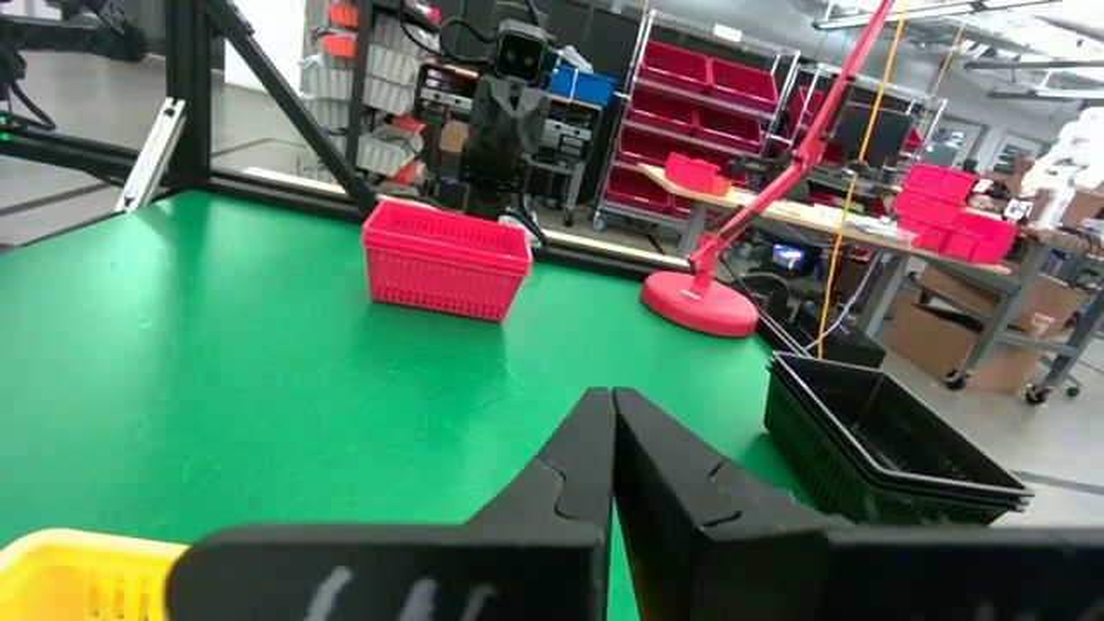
In the wrist camera image, which vertical direction is the black basket at 890,471 from the red basket at 451,259? Reply with down or up. -> down
Tell me whether the black basket at 890,471 is left or right of the yellow basket at 78,577 in the image. -> right
Horizontally in the image, is the yellow basket at 78,577 on the left or the right of the red basket at 451,259? -> left
Do you think the red basket at 451,259 is narrow enough for the gripper fingers if they open to 30 cm? -> yes
hey, quick one: if someone slid the red basket at 451,259 over to the black basket at 890,471, would it be getting closer to the camera or farther from it? -> closer
To reach where the black basket at 890,471 sits, must the yellow basket at 78,577 move closer to the camera or farther from the camera? -> farther
Starting at the red basket at 451,259 in the picture, would you move down or up to reach the yellow basket at 78,577? -> down
